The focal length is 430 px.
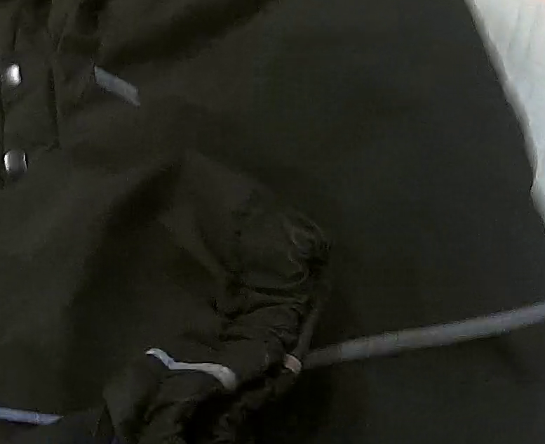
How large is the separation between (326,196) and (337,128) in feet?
0.100

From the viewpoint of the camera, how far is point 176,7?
204 mm

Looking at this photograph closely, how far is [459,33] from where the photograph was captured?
166 millimetres

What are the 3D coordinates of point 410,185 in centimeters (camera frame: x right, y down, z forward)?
(5.2, -1.5, 15.5)

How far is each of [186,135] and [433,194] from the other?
10.8 cm

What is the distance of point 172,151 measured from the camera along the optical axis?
18.9 centimetres

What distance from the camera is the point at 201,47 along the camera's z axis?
204 millimetres

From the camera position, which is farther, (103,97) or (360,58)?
(103,97)

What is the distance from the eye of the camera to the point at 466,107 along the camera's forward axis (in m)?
0.159

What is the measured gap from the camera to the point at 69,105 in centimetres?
22.8

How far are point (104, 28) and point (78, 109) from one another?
0.189ft

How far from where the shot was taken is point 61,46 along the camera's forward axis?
239mm

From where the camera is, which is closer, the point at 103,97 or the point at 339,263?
the point at 339,263

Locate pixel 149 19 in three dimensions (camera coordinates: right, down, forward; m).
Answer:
(-0.059, -0.112, 0.211)

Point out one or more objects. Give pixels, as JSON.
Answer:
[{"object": "bunched sleeve cuff", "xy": [216, 353]}]

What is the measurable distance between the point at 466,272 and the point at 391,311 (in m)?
0.030

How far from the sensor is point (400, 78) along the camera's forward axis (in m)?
0.171
